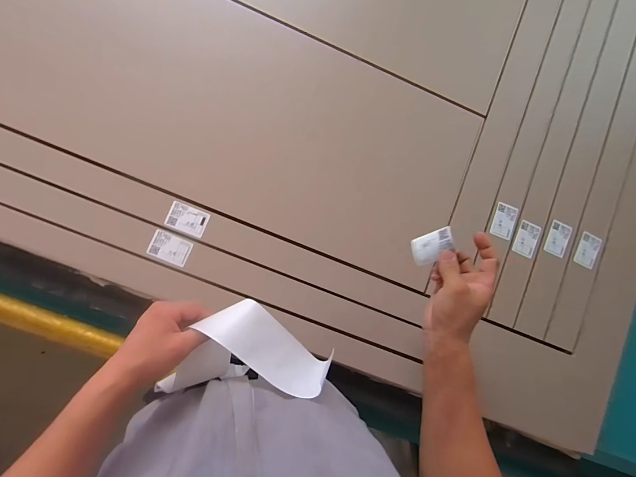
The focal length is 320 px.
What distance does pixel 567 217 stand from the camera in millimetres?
587

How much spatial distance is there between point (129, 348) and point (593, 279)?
2.479 feet

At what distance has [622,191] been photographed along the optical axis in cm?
60.7

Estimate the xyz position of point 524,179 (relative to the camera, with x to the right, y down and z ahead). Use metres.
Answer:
(0.381, -0.109, 0.584)

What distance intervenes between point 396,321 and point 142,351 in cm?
35.3

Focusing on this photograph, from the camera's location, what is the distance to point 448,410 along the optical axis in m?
0.373

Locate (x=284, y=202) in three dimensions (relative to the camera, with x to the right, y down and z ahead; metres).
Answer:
(-0.092, -0.099, 0.862)

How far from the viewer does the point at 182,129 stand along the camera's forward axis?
2.654ft

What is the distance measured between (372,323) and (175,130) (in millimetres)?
672

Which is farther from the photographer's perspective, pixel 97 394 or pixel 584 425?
pixel 584 425

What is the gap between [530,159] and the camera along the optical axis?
590 mm

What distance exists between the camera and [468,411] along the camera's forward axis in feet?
1.214

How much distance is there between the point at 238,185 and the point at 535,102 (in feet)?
2.241

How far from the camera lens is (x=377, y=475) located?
10.60 inches

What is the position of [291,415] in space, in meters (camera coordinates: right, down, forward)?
(-0.028, 0.181, 0.325)

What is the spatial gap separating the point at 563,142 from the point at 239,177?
0.722 metres

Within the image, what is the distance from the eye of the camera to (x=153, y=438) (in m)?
0.338

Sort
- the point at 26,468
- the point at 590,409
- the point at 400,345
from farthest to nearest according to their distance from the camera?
the point at 590,409, the point at 400,345, the point at 26,468

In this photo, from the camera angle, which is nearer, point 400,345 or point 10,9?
point 400,345

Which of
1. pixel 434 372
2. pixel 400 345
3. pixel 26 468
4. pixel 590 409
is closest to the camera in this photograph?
pixel 26 468

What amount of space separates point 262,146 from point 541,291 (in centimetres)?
70.7

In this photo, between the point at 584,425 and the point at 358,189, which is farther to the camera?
the point at 358,189

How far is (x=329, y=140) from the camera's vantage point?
820 mm
